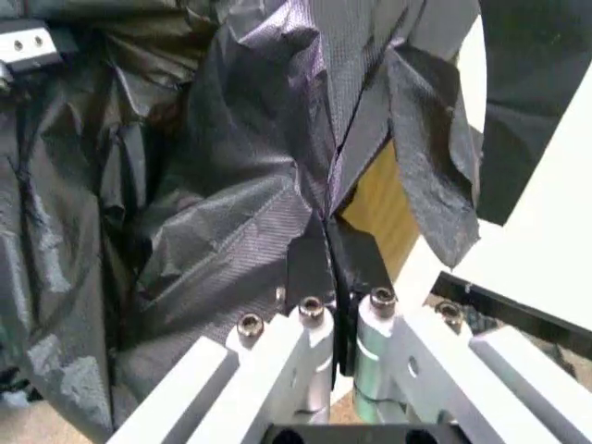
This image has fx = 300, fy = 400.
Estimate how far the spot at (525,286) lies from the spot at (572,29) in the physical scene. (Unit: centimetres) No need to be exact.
31
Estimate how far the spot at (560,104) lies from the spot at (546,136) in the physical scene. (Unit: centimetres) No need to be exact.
3
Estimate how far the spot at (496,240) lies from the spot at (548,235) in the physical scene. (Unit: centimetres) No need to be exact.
6
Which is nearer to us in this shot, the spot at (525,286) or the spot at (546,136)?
spot at (546,136)
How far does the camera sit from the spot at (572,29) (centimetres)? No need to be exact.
26
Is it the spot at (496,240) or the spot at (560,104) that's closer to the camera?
spot at (560,104)
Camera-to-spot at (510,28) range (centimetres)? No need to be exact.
28
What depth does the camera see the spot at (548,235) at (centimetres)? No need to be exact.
40
